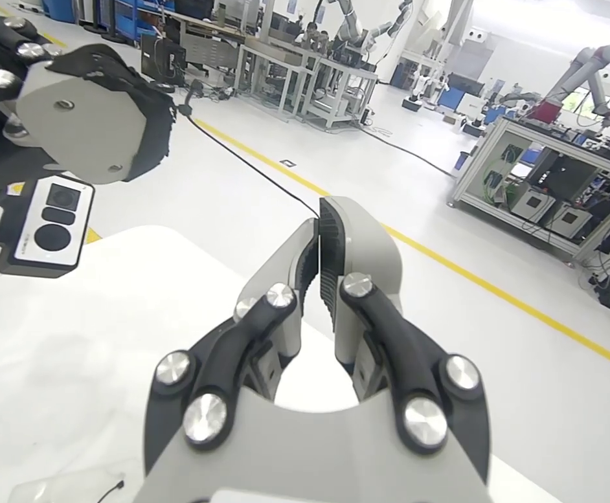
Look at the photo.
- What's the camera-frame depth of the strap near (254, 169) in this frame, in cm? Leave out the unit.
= 226.8
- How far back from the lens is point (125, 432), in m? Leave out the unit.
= 0.304
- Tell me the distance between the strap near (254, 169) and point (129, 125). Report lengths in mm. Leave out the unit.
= 2254
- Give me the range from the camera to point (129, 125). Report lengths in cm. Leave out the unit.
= 12.4
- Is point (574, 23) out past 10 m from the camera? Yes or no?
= no
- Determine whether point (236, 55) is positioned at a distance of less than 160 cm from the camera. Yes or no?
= no
